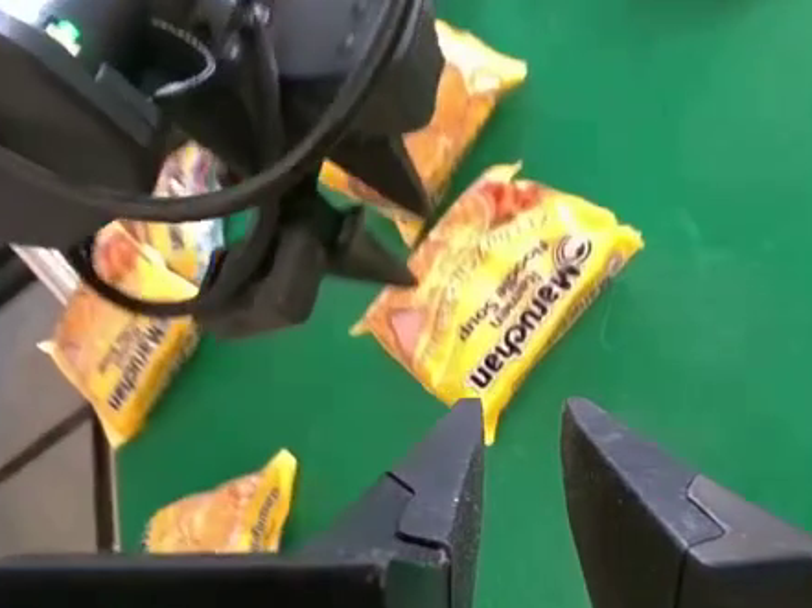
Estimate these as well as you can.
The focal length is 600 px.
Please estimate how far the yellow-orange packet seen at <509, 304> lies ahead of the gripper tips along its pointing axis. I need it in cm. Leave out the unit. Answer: 21.0
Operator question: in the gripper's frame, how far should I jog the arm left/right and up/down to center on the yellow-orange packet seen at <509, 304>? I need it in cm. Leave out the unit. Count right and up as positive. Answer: (0.7, -4.3)
